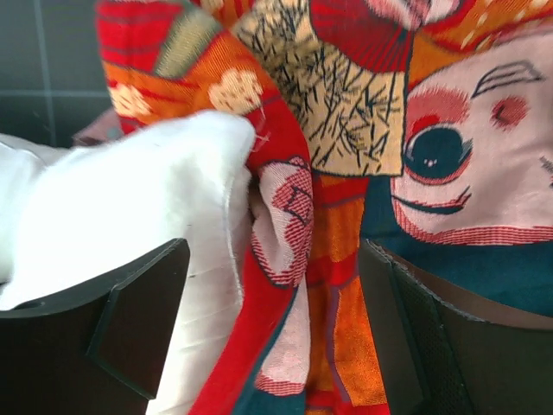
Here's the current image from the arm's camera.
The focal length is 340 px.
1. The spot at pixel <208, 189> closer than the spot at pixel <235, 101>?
Yes
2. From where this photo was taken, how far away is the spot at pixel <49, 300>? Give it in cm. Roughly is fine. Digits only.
8
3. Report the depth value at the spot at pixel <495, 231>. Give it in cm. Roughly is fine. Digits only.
21
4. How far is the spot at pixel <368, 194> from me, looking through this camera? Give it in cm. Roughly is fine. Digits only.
25
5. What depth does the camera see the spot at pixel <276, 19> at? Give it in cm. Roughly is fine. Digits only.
21
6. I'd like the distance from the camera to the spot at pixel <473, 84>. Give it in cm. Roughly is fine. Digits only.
22
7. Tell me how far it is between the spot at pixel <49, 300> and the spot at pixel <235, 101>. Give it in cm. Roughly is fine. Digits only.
15
